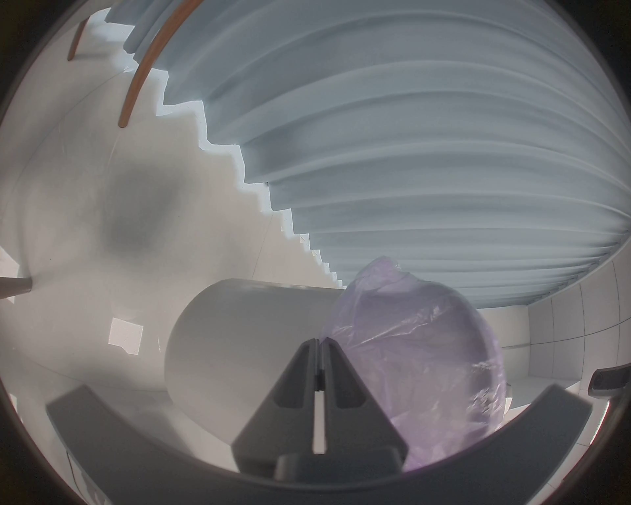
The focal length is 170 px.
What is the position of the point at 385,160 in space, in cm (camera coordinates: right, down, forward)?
(22.2, -29.5, 48.3)

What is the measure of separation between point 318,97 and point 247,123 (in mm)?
207

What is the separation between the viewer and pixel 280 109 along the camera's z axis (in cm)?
34.5

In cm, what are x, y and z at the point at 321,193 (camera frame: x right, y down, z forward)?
(2.1, -22.0, 60.5)

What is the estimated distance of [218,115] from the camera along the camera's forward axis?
37.7cm

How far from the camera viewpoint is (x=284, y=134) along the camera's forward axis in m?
0.450

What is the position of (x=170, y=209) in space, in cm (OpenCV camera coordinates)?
(-39.1, -11.7, 36.5)

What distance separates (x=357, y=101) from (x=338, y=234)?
2.145ft

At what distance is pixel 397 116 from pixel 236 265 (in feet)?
2.234

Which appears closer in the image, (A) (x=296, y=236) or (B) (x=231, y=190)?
(B) (x=231, y=190)

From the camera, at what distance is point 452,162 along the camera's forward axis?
1.311 feet

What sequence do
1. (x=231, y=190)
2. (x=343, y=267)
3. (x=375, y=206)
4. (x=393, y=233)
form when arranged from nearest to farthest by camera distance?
(x=231, y=190) < (x=375, y=206) < (x=393, y=233) < (x=343, y=267)

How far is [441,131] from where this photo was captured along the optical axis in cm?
30.2

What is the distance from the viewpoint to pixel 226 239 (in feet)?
1.794

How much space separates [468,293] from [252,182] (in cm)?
188.9

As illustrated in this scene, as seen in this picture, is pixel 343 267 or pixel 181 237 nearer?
pixel 181 237

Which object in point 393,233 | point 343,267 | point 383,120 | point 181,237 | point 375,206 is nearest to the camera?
point 383,120

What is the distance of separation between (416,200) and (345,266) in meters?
0.755

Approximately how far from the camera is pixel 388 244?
2.821 ft

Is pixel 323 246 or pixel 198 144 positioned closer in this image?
pixel 198 144

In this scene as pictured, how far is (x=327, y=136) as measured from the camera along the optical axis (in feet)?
1.348

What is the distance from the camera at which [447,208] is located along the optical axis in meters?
0.565

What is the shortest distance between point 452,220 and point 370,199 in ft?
1.161
